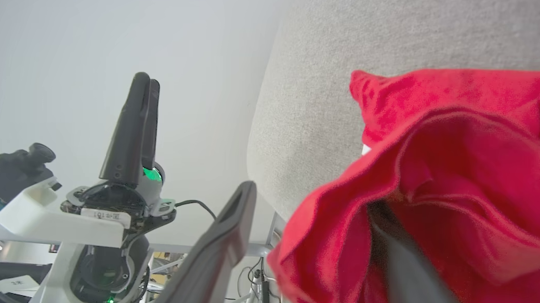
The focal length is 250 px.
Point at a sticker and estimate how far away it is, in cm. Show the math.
Location: (121, 217)
Opposite edges: (84, 208), (130, 222)
Span in the image = √((130 - 84)² + (222 - 208)²) = 48 px
Physical span ≈ 3.4 cm
Distance = focal length × physical span / span in the image = 250 × 3.4 / 48 = 17.7 cm
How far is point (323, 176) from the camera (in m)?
0.253
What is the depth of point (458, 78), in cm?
13.5
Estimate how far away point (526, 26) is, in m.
0.117
